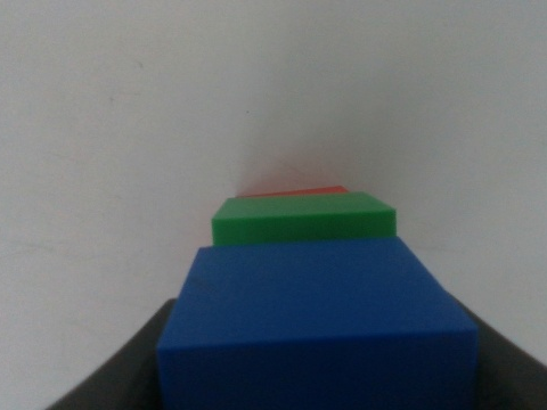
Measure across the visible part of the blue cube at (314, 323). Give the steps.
Physical size ≈ 5.9 cm
Edges: (166, 323), (474, 323)
Apparent size = 474 - 166 = 308 px
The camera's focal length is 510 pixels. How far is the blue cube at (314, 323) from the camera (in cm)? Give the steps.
Distance = focal length · physical size / apparent size = 510 · 5.9 / 308 = 9.8 cm
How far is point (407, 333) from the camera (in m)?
0.092
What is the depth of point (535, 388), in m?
0.076
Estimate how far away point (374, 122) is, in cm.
23.8
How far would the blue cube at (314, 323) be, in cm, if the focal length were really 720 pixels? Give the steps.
Distance = focal length · physical size / apparent size = 720 · 5.9 / 308 = 13.8 cm
